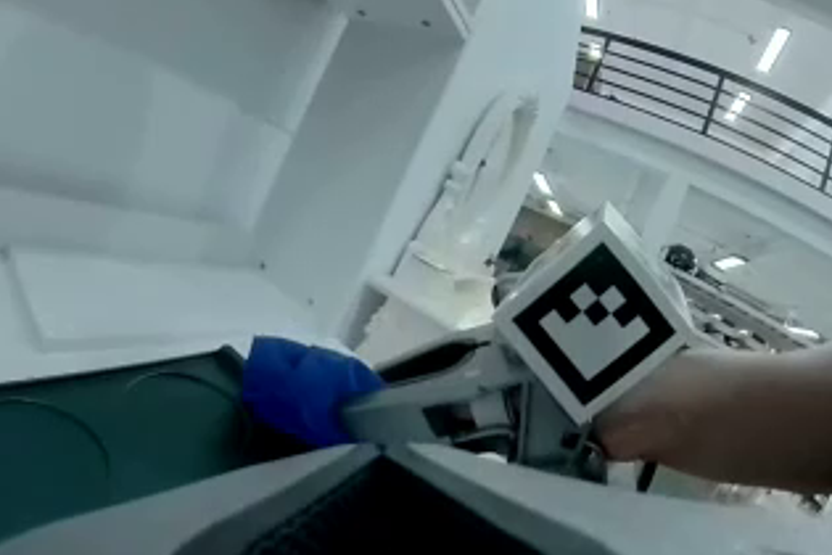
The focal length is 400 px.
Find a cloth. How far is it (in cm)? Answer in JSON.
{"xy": [299, 387], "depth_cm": 23.0}
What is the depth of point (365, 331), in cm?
123.9
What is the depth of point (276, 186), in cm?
70.3
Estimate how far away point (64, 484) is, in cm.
13.9
